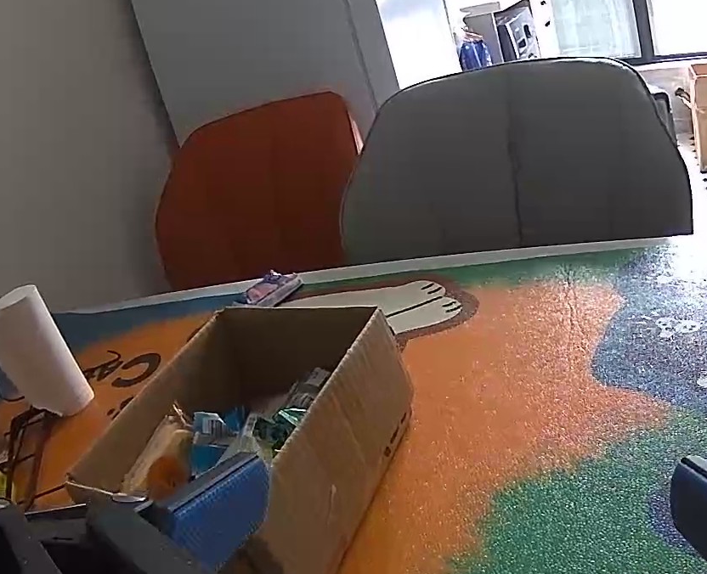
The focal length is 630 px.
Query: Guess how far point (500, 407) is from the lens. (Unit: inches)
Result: Close to 17.8 inches.
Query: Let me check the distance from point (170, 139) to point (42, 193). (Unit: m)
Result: My estimate is 0.352 meters.
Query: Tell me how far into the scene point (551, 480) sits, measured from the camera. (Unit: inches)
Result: Around 14.7 inches.
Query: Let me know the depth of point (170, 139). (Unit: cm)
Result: It's 131.8 centimeters away.
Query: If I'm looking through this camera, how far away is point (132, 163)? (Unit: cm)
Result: Estimated at 123.6 centimeters.
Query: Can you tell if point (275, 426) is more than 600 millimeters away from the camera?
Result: No.
